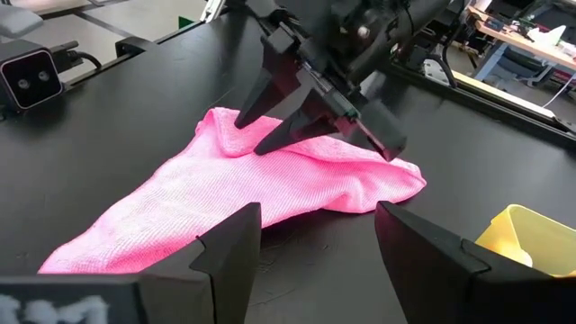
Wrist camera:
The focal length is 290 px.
1. What's the range from the camera to the spot at pixel <424, 142> (centimeters)?
41.1
2. Which is farther away in this picture, the spot at pixel <15, 145> or the spot at pixel <506, 67>?
spot at pixel <506, 67>
3. What is the depth value of the spot at pixel <202, 179> (centimeters)?
22.4
4. For this image, determine the depth of the spot at pixel <228, 148>. Report lengths in centimeters.
24.7
5. Going by depth from the camera, is the spot at pixel <15, 256> the nearer one relative to the spot at pixel <97, 36>?
yep
